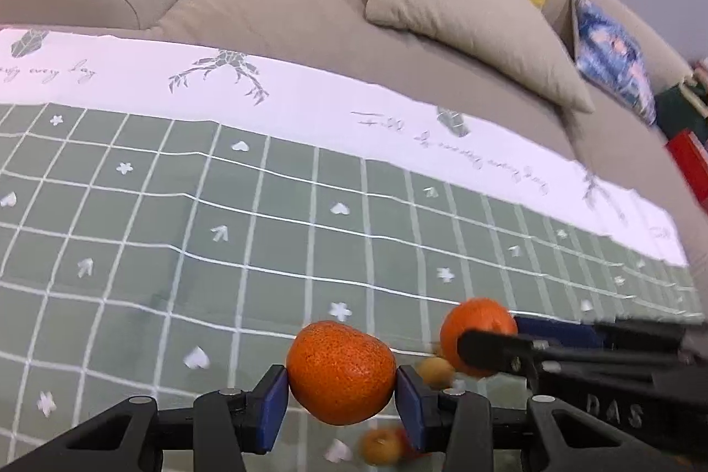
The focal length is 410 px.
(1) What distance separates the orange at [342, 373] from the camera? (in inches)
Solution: 5.6 in
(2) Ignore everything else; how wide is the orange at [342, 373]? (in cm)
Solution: 4.1 cm
